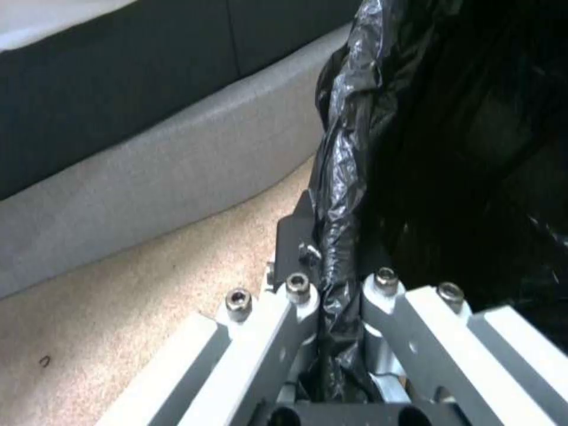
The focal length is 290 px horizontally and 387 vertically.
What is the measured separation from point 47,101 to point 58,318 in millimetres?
286

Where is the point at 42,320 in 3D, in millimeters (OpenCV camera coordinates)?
(-409, 136, 487)

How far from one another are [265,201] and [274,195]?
21 mm

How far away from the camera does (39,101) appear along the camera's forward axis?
1.137ft

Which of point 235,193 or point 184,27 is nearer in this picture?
point 184,27

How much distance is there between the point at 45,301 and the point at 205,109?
382 millimetres

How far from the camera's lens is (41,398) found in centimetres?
42.0

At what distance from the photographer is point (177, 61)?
1.384ft

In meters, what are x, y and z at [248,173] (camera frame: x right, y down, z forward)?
(-0.067, -0.060, 0.568)

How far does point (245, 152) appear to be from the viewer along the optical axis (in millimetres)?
539

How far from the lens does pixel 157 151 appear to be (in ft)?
1.53

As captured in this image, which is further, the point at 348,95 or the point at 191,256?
the point at 191,256

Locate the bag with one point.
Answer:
(337, 195)

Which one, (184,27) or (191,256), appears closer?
(184,27)

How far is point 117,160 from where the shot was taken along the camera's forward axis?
0.44 metres

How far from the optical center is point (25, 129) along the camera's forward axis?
352mm

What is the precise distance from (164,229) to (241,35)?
30.1 centimetres

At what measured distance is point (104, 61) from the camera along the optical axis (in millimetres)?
368
